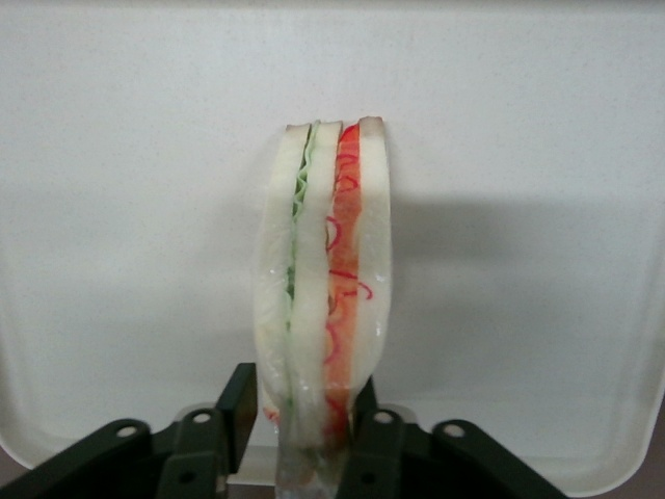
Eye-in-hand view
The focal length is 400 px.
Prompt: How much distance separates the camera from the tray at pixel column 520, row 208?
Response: Around 20.0 cm.

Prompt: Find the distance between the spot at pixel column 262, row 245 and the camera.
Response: Around 14.0 cm.

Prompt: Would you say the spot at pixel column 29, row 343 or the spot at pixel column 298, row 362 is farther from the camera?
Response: The spot at pixel column 29, row 343.

